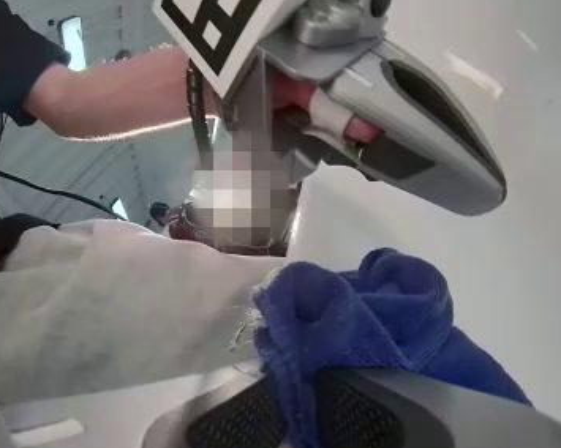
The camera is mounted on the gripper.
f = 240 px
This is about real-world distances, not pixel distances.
From point x=210, y=60 to point x=95, y=150 it is 366.4 cm.
Along the camera's viewing axis, point x=334, y=325 is 9.3 cm out.
From the viewpoint of this photo, point x=332, y=314 is 9.6 cm away.
In this image, the depth of point x=389, y=393 is roughly 5.9 cm.
The picture puts point x=210, y=60 at a depth of 10.3 cm.
Measured from the camera, the closer of point x=338, y=133 and point x=95, y=150 is point x=338, y=133.
In camera coordinates, point x=332, y=117 has a depth of 10.9 cm.
